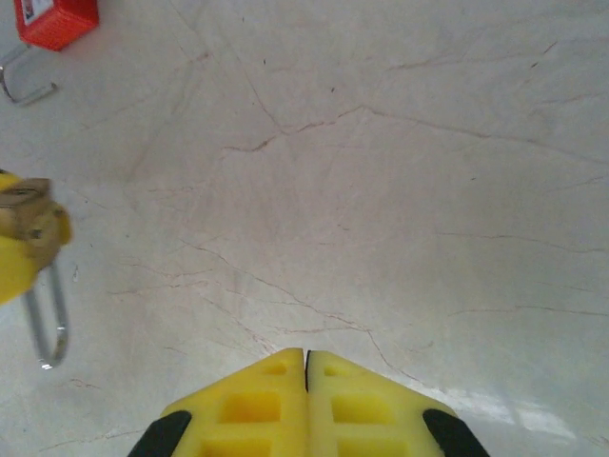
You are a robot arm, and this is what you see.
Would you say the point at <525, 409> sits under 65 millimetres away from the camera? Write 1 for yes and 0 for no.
0
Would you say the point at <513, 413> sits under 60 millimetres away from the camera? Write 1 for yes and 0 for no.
0
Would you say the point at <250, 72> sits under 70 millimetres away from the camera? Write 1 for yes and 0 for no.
0
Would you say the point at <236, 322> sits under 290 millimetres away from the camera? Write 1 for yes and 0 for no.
1
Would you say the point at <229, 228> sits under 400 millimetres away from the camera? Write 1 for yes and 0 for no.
1
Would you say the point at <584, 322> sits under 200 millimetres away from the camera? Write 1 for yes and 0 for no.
1
